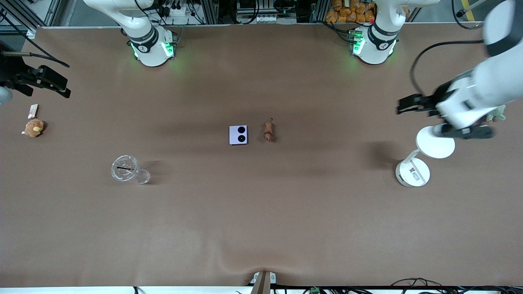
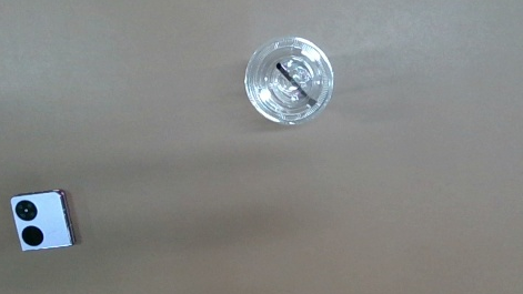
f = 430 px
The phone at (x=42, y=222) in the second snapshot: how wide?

About 7.9 cm, judging by the image.

